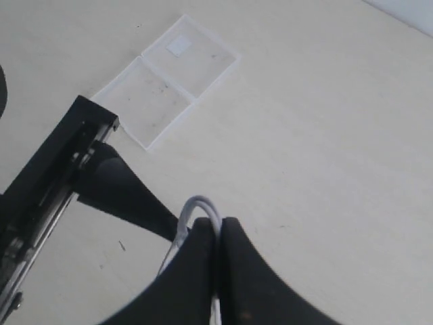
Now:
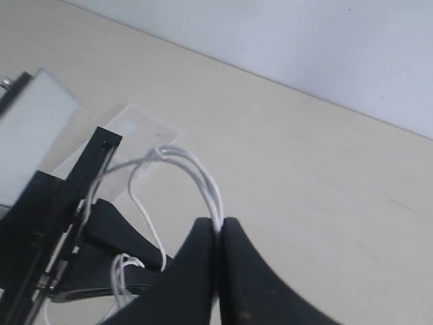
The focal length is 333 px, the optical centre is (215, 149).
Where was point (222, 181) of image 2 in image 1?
[279, 119]
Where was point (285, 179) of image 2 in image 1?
[352, 125]
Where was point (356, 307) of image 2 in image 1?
[404, 271]
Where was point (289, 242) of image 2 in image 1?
[343, 196]
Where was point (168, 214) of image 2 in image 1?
[219, 149]
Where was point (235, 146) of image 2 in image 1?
[299, 79]
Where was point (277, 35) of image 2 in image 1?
out of view
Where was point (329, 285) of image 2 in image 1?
[379, 246]
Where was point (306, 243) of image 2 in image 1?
[363, 199]
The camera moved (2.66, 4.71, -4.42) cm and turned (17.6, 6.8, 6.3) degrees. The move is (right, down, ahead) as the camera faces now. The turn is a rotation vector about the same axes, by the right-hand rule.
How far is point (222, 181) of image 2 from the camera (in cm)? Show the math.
In image 1: (279, 119)
Lens distortion: small
With the camera's turn undone = (279, 119) rotated by (-17.6, -6.8, -6.3) degrees = (241, 217)
Disparity in y = 217 - 181 = 36 px
Pixels from centre = 217 - 149 = 68 px
Depth = (focal length * move down - pixels from centre * move ahead) / disparity = (333 * 4.71 - 68 * (-4.42)) / 36 = (1568.43 - (-300.56)) / 36 = 1868.99 / 36 = 51.9 cm
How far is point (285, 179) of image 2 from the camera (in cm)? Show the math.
In image 1: (352, 125)
Lens distortion: small
With the camera's turn undone = (352, 125) rotated by (-17.6, -6.8, -6.3) degrees = (312, 215)
Disparity in y = 215 - 179 = 36 px
Pixels from centre = 215 - 149 = 66 px
Depth = (focal length * move down - pixels from centre * move ahead) / disparity = (333 * 4.71 - 66 * (-4.42)) / 36 = (1568.43 - (-291.72)) / 36 = 1860.15 / 36 = 51.7 cm
